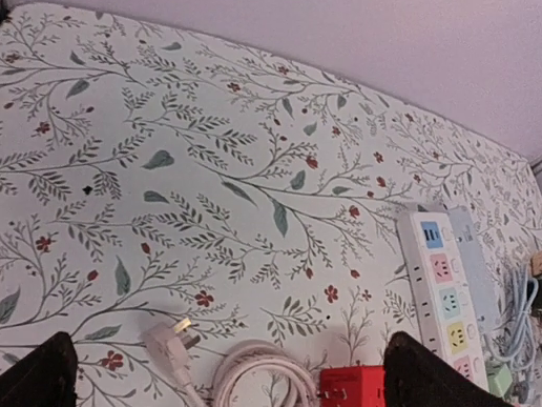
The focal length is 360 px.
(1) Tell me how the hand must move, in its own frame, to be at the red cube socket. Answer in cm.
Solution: Go 9.5 centimetres right, 16.7 centimetres down and 8.3 centimetres forward.
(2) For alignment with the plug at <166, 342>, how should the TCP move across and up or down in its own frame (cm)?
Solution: To center the plug at <166, 342> on the tool axis, the gripper moves 4.4 centimetres left and 11.1 centimetres down.
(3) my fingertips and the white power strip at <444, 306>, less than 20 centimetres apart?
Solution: no
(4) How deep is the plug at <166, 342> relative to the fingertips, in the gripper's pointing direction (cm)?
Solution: The plug at <166, 342> is 9.3 centimetres ahead.
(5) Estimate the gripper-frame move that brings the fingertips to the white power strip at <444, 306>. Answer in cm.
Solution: In the end effector's own frame, reaching the white power strip at <444, 306> takes a move of 23.7 centimetres right, 18.4 centimetres down and 17.8 centimetres forward.
